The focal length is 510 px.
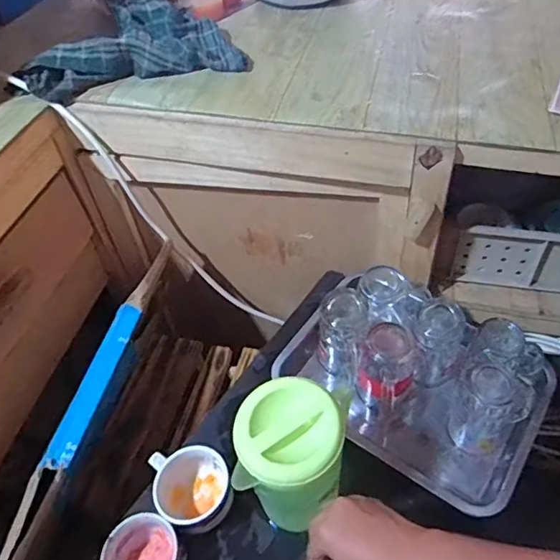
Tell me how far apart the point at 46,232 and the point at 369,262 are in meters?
0.516

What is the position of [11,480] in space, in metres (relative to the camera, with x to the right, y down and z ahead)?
(-0.403, 0.300, 0.854)

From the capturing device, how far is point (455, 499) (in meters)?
0.626

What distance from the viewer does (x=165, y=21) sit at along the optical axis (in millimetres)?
829

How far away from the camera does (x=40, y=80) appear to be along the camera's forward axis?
768 millimetres

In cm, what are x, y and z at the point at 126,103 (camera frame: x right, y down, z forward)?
(-22.2, -26.0, 75.4)

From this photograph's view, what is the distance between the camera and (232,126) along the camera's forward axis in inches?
28.17

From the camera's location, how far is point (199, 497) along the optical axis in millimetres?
689

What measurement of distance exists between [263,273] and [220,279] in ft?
0.284

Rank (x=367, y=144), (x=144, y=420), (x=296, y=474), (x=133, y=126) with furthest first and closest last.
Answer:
(x=144, y=420)
(x=133, y=126)
(x=367, y=144)
(x=296, y=474)

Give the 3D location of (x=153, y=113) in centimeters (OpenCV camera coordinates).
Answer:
(-17.8, -23.9, 73.3)

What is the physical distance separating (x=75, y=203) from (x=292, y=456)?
574 mm

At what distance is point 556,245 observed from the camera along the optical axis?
792 mm

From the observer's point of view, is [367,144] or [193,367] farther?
[193,367]

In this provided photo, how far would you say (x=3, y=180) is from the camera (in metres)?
0.703

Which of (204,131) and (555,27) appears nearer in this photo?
(204,131)

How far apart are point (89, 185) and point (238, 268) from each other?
291 mm

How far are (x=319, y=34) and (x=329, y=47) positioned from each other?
0.049 meters

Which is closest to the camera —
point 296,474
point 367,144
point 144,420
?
point 296,474

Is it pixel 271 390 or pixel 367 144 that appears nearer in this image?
pixel 271 390

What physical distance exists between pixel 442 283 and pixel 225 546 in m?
0.536

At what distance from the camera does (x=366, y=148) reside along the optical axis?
0.672m

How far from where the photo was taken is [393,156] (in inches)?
26.23
